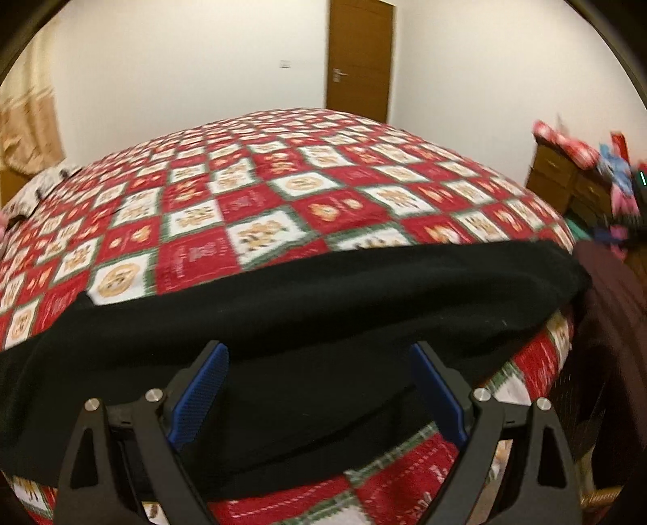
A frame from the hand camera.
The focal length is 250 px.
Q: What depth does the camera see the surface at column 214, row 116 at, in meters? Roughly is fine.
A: approx. 1.63 meters
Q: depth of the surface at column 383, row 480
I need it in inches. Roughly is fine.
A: approx. 4 inches
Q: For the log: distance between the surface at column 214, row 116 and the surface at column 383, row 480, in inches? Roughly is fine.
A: approx. 90 inches
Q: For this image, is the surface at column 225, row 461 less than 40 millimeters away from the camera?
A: no
